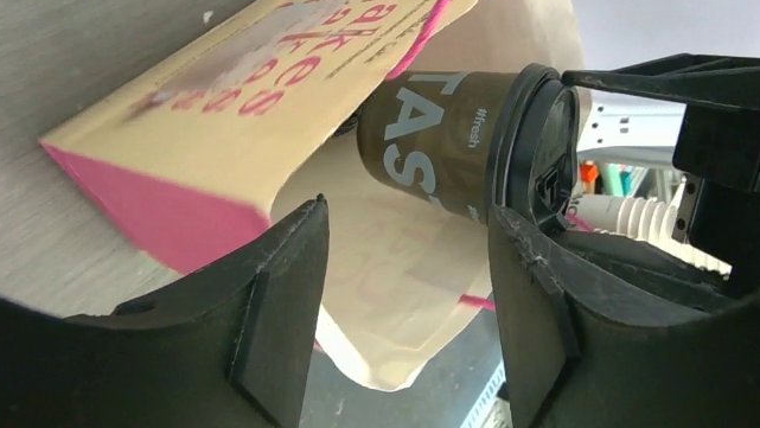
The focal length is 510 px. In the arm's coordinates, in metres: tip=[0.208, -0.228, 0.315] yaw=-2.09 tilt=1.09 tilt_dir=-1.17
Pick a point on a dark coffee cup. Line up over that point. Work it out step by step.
Dark coffee cup: pixel (468, 134)
Going straight down, the gripper lands at: (77, 147)
Error right in the picture ~ 0.079 m
Error up in the picture ~ 0.017 m
Picture right, in the arm's axes = (cos(yaw), sin(yaw)) = (cos(-2.09), sin(-2.09)) = (-0.496, -0.868)
Picture up, in the arm's axes = (-sin(yaw), cos(yaw)) = (0.868, -0.496)
Move = error right * picture right + error up * picture up = 0.079 * (-0.496, -0.868) + 0.017 * (0.868, -0.496) = (-0.024, -0.077) m
Target = tip + move = (0.208, -0.228) + (-0.024, -0.077) = (0.184, -0.305) m
Distance to move = sqrt((-0.024)**2 + (-0.077)**2) = 0.081 m
Lined up already (within 0.02 m)? 0.081 >= 0.02, so no
